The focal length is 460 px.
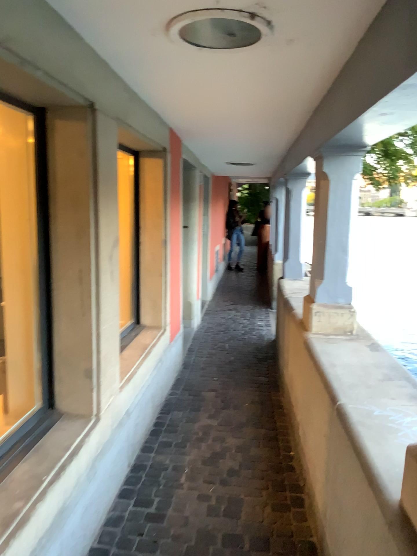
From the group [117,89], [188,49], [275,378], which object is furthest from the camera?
[275,378]

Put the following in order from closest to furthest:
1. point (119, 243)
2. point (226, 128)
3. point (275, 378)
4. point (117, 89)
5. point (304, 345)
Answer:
1. point (117, 89)
2. point (304, 345)
3. point (119, 243)
4. point (226, 128)
5. point (275, 378)

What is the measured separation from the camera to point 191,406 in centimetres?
337

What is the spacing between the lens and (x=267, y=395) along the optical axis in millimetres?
3662

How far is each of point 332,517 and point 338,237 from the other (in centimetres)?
157

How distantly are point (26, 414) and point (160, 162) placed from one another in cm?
223

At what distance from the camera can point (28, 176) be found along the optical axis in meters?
2.05

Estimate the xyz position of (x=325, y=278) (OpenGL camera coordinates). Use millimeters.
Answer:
(743, -38, -2900)

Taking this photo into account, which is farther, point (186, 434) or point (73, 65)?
point (186, 434)

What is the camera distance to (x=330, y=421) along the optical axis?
1.87 metres

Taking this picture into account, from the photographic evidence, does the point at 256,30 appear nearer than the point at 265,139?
Yes

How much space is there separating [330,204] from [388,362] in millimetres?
1033

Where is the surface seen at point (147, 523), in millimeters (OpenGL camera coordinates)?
(-274, -1152, -2113)

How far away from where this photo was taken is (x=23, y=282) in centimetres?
212

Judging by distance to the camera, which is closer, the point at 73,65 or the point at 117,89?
the point at 73,65

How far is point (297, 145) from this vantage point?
4.15m

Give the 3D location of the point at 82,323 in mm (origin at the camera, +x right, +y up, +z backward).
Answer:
(-570, -236, -2102)

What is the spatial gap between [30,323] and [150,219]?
5.35ft

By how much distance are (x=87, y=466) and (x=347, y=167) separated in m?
2.08

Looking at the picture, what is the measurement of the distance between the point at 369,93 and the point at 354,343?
1421mm

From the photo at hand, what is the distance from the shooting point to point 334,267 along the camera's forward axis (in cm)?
286

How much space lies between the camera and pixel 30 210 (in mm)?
2070

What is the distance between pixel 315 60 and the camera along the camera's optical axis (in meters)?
2.02
